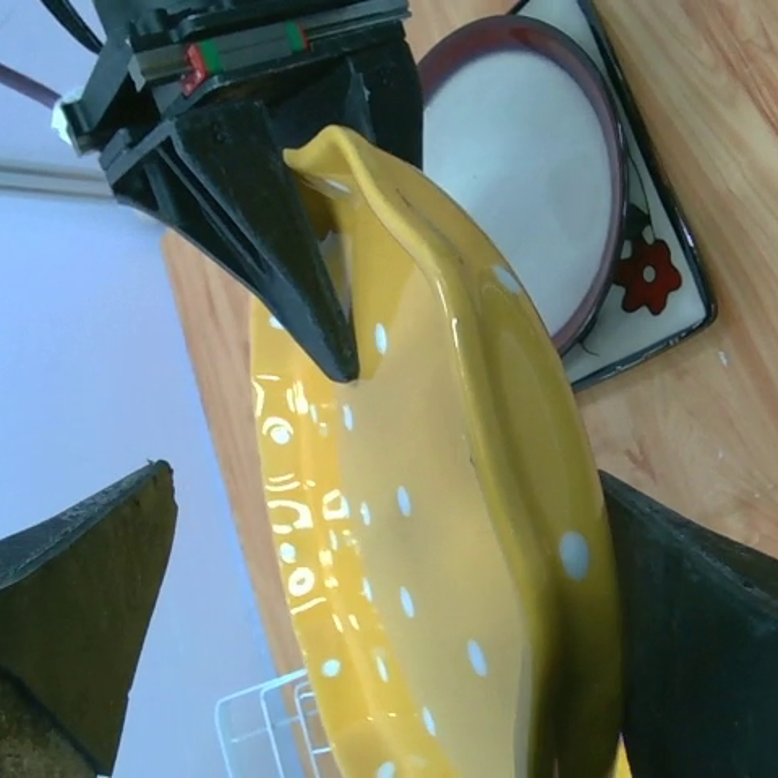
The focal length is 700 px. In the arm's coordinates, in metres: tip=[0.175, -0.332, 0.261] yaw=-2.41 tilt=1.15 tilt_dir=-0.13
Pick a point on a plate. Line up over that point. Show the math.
Plate: pixel (443, 488)
Going straight down, the gripper lands at: (446, 466)
Offset right in the picture ≈ -0.002 m
Offset up in the picture ≈ -0.006 m
Picture right, in the arm's axes = (cos(yaw), sin(yaw)) = (cos(-2.41), sin(-2.41)) = (-0.744, -0.668)
Picture up, in the arm's axes = (-sin(yaw), cos(yaw)) = (0.668, -0.744)
Move = offset right · picture right + offset up · picture up = -0.002 · (-0.744, -0.668) + (-0.006) · (0.668, -0.744) = (-0.003, 0.006) m
Goal = tip + move = (0.175, -0.332) + (-0.003, 0.006) = (0.172, -0.326) m
Length of the move = √((-0.003)² + 0.006²) = 0.007 m
Lined up before the move (within 0.02 m)? 0.007 < 0.02, so yes
